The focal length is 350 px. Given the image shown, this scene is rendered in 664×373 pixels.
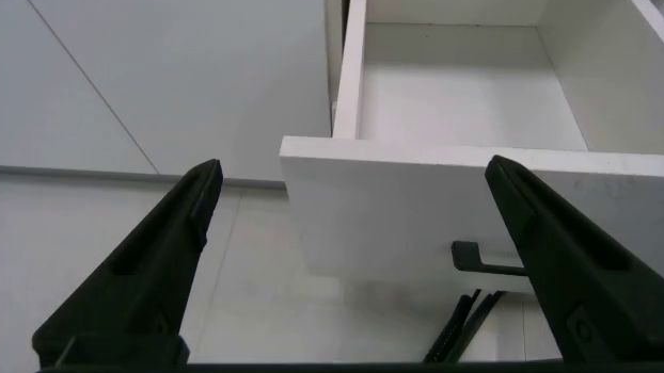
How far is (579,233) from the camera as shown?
94mm

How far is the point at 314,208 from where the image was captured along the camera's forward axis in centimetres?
28.0

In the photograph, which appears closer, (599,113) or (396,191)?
(396,191)

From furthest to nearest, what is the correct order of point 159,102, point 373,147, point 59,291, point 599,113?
point 59,291 > point 159,102 > point 599,113 > point 373,147

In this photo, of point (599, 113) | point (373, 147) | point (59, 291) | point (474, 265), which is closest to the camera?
point (373, 147)

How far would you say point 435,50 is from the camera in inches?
22.30

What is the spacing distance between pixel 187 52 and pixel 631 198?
1.725ft

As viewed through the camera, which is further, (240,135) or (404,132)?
(240,135)

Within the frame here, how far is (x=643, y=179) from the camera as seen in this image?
21.6 cm

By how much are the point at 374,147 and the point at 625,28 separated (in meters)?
0.37

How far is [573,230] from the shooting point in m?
0.10

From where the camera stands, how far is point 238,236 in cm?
77.7

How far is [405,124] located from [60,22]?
493mm

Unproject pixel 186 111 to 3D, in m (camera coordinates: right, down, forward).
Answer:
(-0.247, -0.127, 0.595)

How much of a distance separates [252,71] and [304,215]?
31.3 centimetres

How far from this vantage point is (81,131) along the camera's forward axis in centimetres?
66.3

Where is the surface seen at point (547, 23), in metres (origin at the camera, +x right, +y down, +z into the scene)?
(0.339, -0.256, 0.554)

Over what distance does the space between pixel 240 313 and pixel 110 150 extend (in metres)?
0.41

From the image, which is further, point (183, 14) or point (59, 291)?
point (59, 291)

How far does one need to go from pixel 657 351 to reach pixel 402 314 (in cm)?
65.1

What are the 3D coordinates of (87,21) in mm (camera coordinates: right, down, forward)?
(-334, -225, 479)

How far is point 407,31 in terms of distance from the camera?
1.953 feet

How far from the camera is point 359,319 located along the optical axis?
2.199 ft
